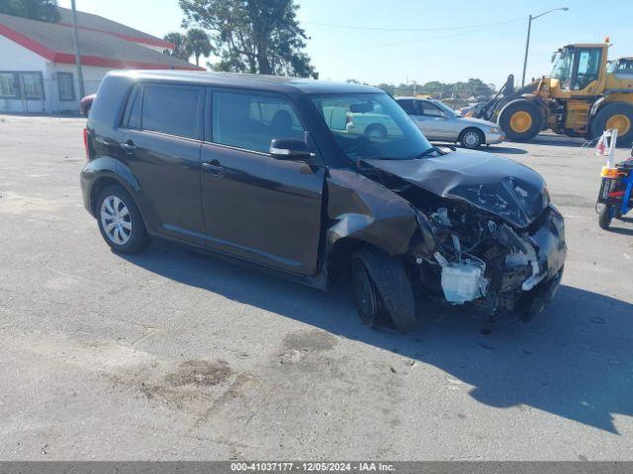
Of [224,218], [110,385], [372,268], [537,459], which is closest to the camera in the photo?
[537,459]

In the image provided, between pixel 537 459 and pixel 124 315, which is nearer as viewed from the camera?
pixel 537 459

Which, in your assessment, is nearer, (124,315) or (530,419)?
(530,419)

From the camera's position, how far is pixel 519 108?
19391mm

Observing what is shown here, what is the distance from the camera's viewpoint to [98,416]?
122 inches

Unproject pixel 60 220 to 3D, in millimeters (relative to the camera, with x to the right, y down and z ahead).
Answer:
(-3506, -224, 7238)

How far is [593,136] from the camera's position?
1911cm

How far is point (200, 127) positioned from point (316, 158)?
4.44 feet

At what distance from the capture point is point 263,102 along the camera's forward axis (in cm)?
460

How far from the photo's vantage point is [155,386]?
134 inches

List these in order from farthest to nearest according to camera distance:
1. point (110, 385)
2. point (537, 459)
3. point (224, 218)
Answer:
point (224, 218) > point (110, 385) > point (537, 459)

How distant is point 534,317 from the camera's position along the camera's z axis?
4246mm

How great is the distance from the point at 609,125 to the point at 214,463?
20.2 meters

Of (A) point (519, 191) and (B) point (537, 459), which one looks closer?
(B) point (537, 459)

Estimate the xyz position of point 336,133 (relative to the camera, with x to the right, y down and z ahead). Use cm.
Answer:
(17, -86, 440)

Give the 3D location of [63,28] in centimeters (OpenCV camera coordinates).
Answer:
(-2078, -1720, 4341)

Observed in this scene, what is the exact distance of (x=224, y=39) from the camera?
1769 inches

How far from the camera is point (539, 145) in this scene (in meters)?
19.2

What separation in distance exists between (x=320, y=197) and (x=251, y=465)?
2103mm

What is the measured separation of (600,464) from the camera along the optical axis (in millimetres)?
2787

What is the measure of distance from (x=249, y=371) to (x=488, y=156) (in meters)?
3.03

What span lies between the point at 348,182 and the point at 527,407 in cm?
198

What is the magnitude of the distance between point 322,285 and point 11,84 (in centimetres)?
3760
